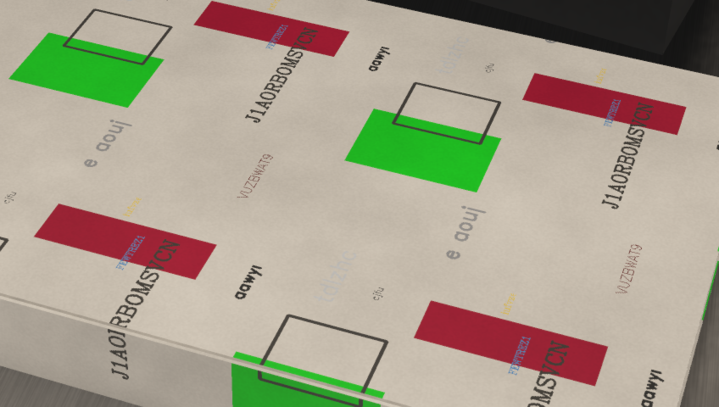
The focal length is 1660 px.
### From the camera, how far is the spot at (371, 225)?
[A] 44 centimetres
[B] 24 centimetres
A

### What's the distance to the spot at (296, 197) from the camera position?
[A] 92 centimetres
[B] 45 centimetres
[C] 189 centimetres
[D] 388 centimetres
B

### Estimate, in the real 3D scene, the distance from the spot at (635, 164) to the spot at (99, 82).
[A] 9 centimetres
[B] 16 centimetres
B

